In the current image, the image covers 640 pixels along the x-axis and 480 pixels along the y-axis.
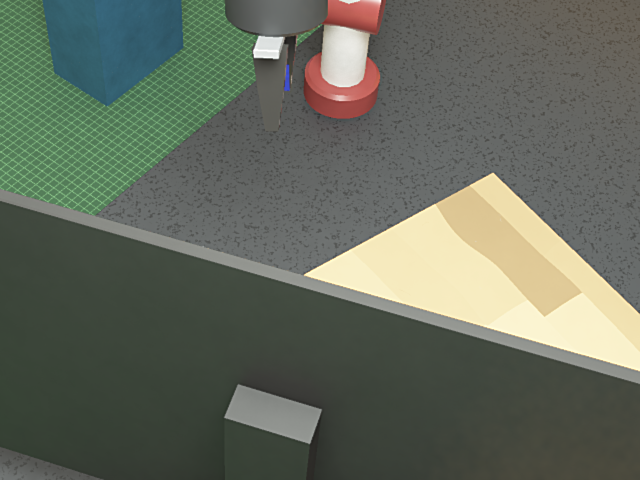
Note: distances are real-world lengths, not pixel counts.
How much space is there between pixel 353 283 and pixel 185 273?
19.19 inches

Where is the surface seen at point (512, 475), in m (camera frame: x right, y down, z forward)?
(0.118, 0.145, 0.702)

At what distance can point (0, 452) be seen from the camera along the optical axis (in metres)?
0.984

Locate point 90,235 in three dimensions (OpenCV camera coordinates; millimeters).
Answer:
(-129, -3, 643)

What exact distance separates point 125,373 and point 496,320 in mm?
458

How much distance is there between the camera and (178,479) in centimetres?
85.1

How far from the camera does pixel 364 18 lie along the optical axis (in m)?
1.148

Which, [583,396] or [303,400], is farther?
[303,400]

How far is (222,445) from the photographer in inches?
31.04

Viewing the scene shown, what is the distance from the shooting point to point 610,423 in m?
0.629

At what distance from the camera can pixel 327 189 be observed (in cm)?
119.2

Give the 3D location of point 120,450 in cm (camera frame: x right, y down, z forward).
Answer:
(-14.7, 15.5, 84.4)

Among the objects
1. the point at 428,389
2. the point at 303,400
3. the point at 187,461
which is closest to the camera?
the point at 428,389

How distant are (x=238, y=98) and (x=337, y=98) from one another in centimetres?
11.5

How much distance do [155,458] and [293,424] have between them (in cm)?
17.7

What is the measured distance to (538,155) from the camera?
1.240 m

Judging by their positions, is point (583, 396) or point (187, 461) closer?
point (583, 396)

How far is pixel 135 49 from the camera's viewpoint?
234.8 cm

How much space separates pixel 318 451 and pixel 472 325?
0.191 m

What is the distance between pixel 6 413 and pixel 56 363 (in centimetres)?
11.1

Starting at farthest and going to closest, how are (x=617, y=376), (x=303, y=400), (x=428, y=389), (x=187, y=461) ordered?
(x=187, y=461)
(x=303, y=400)
(x=428, y=389)
(x=617, y=376)

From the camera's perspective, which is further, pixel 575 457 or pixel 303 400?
pixel 303 400

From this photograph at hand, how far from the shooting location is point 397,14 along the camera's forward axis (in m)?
1.370
